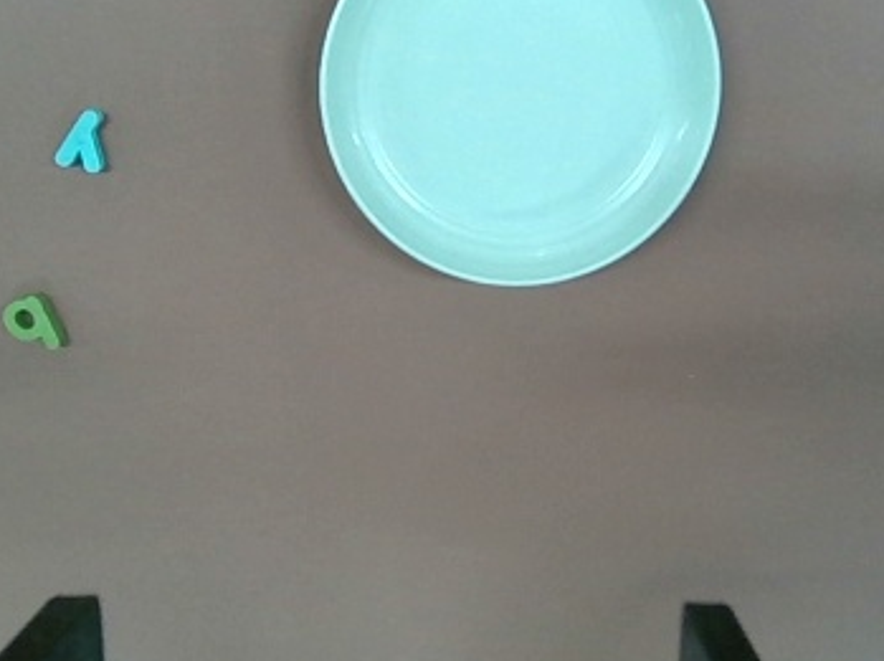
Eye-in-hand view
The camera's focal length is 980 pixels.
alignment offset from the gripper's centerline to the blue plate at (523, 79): Right by 4 cm, up by 12 cm.
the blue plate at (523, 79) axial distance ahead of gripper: 36 cm.
